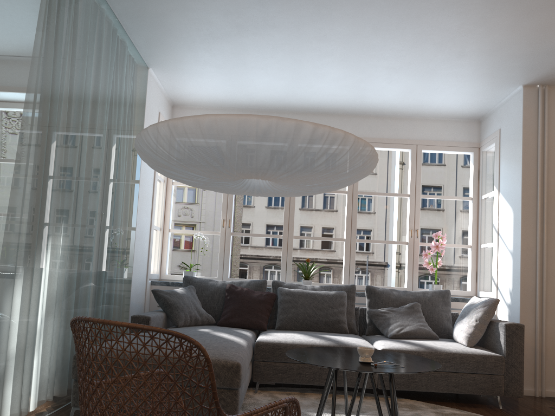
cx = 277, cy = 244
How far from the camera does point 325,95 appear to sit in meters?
4.88

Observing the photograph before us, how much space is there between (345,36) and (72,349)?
3.02 metres

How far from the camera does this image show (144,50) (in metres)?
4.11

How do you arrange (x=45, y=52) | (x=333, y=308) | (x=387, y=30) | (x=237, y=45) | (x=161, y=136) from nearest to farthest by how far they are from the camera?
(x=161, y=136)
(x=45, y=52)
(x=387, y=30)
(x=237, y=45)
(x=333, y=308)

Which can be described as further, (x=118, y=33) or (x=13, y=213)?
(x=118, y=33)

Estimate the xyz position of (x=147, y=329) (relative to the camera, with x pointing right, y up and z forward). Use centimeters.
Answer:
(-39, -26, 144)

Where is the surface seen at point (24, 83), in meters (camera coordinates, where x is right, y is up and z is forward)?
(-1.28, 0.81, 2.42)

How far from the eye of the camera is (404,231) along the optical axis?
54337 mm

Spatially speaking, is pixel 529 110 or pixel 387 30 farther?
pixel 529 110

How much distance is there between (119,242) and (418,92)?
10.3 feet

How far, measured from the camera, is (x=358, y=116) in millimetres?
5371

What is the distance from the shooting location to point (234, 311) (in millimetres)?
4347

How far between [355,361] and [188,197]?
62534mm

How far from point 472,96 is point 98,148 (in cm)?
353

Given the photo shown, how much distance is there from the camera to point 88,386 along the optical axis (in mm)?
1610

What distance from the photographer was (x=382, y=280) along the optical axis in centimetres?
5670

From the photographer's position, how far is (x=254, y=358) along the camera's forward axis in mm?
3678

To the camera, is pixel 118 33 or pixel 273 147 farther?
pixel 118 33

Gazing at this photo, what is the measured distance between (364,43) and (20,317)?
10.2ft

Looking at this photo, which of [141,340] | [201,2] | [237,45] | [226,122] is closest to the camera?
[141,340]

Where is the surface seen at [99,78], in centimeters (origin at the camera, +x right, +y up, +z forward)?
(-124, 116, 336)

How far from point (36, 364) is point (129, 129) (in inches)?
83.1

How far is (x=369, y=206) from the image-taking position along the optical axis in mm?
58284
